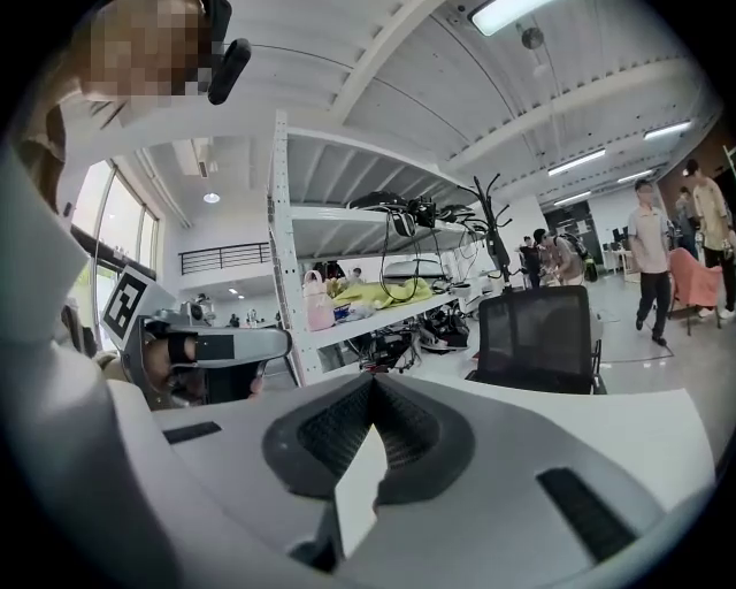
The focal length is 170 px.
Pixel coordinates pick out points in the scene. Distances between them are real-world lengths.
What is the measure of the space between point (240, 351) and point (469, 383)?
61.6cm

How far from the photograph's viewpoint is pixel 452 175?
2.393 metres

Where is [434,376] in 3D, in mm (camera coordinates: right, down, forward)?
(236, 326, 597)

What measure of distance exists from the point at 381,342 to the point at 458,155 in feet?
9.478

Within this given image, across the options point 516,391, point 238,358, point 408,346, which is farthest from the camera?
point 408,346

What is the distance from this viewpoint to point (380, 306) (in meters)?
0.708

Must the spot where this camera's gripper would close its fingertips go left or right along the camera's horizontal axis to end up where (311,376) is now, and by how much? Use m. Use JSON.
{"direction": "left", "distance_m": 0.177}

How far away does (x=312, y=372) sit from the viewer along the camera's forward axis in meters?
0.486

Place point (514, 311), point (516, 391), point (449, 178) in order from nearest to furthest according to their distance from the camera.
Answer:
point (516, 391)
point (514, 311)
point (449, 178)

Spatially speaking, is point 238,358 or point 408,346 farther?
point 408,346

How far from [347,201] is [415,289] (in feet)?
3.197

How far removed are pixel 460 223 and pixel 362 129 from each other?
147.5 cm

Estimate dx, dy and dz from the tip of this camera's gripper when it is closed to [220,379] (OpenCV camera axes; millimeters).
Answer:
(-130, 28, 11)

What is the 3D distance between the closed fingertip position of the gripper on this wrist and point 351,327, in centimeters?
47.8

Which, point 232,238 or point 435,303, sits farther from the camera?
point 232,238

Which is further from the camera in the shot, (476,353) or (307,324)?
(476,353)

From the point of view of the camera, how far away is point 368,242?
1081 millimetres

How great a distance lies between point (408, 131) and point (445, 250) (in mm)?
1543

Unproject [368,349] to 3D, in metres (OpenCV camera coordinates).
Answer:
(-0.020, 0.395, 1.131)

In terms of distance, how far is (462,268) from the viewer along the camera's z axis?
202.7cm

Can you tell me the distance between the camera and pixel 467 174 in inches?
102.49

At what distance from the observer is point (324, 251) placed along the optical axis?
1085 mm

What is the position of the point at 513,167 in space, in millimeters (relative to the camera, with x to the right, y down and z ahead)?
(2712, -2353, 2342)

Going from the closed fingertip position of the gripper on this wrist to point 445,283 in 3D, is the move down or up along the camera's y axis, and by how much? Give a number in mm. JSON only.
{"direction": "up", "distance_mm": 93}

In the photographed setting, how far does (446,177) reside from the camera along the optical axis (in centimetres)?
113.7

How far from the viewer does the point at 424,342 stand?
3.765ft

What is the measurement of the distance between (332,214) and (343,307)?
351 mm
